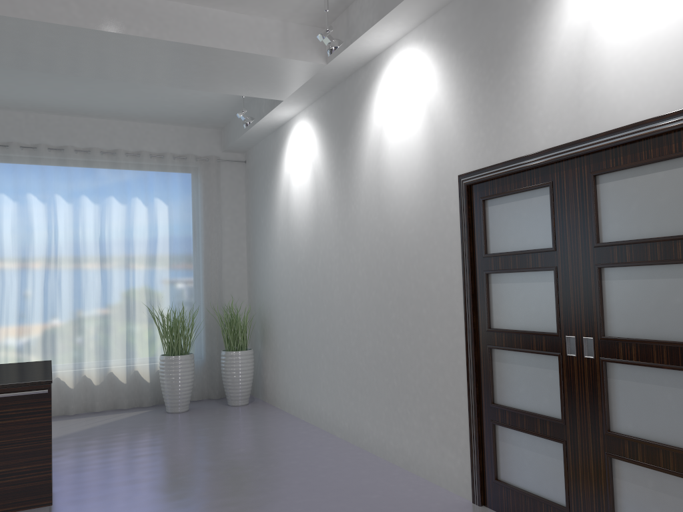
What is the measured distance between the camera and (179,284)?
24.3ft

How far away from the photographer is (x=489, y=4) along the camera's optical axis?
352 centimetres

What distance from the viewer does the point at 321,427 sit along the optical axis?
575cm

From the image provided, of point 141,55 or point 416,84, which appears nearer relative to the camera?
point 416,84

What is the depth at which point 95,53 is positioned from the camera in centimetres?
449

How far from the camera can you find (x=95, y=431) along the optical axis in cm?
597

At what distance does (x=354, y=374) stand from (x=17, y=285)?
4.05m

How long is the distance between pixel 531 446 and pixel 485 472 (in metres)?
0.45

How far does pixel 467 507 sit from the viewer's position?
3.61 m

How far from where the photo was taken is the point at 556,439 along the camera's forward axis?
10.2 ft

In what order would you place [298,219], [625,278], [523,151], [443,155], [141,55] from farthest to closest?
1. [298,219]
2. [141,55]
3. [443,155]
4. [523,151]
5. [625,278]

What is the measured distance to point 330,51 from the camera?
162 inches

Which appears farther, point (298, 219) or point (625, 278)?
point (298, 219)

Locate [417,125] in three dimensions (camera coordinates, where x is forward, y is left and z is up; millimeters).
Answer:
(4220, -540, 930)

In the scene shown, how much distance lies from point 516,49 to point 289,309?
3946 mm

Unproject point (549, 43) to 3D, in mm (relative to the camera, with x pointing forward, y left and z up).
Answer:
(3101, -1093, 1114)

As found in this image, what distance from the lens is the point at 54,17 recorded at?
3973 millimetres

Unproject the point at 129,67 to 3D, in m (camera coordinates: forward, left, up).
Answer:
(4.78, 1.71, 1.53)

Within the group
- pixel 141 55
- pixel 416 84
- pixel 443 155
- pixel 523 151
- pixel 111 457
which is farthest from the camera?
pixel 111 457

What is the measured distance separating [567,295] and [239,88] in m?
3.57

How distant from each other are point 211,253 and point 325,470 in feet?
12.7

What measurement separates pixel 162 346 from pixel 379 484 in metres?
4.06

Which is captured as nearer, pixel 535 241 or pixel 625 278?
pixel 625 278
